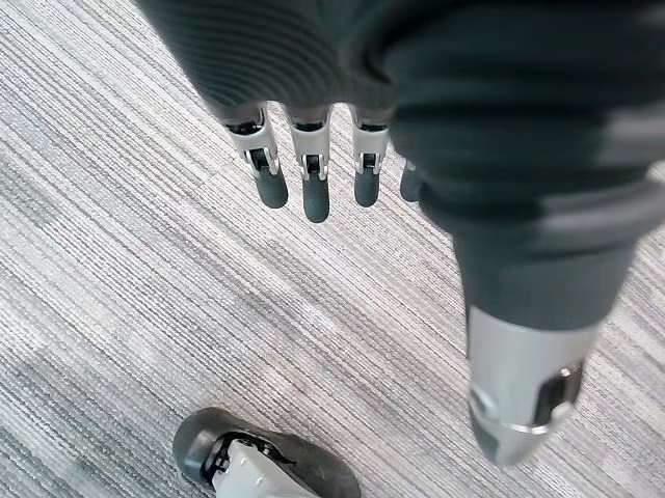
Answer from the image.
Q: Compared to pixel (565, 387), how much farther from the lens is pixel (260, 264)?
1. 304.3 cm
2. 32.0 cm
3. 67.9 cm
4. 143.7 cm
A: 2. 32.0 cm
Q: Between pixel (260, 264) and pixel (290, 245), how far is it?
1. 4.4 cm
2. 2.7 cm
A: 1. 4.4 cm
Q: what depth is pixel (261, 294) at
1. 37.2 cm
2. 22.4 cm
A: 1. 37.2 cm
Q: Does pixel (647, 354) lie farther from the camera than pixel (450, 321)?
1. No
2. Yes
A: 2. Yes
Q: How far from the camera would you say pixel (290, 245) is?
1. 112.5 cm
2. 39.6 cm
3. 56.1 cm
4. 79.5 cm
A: 2. 39.6 cm
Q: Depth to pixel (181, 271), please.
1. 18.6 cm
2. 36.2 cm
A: 2. 36.2 cm
